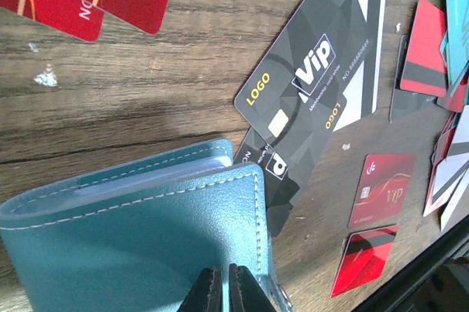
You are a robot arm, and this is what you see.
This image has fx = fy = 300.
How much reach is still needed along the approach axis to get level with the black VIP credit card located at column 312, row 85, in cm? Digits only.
8.0

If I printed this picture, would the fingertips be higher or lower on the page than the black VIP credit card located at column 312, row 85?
lower

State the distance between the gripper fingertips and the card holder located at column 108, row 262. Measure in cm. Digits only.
3.6

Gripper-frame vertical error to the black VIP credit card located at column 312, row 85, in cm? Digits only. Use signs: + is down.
-4.9

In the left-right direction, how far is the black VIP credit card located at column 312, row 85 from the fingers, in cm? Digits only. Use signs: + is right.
+4.2

